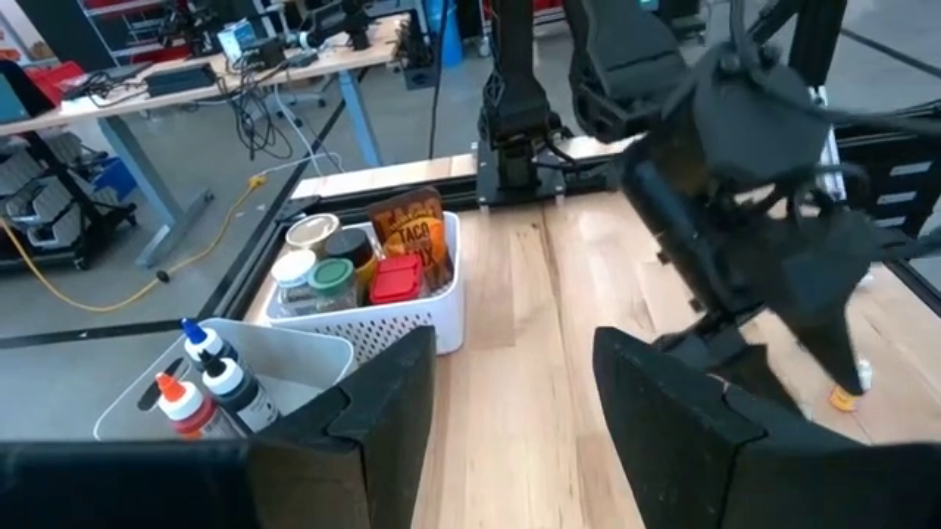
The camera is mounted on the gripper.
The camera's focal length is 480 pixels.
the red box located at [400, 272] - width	49 millimetres.
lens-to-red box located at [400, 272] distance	470 millimetres.
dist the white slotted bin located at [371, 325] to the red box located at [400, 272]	59 millimetres.
